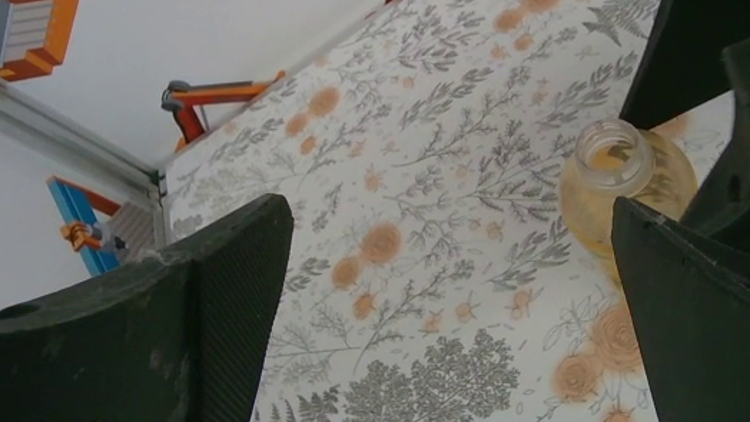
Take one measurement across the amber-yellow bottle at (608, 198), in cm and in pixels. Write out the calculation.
Physical size ≈ 6.1 cm
Edges: (575, 238), (662, 137)
Apparent size = √((662 − 575)² + (238 − 137)²) = 133 px
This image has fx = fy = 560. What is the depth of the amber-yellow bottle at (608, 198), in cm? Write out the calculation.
Depth = focal length × physical size / apparent size = 560 × 6.1 / 133 = 25.7 cm
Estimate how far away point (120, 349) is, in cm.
7.4
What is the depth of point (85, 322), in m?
0.068
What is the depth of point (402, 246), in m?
0.493
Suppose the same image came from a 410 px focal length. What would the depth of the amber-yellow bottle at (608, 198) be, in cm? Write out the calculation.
Depth = focal length × physical size / apparent size = 410 × 6.1 / 133 = 18.8 cm
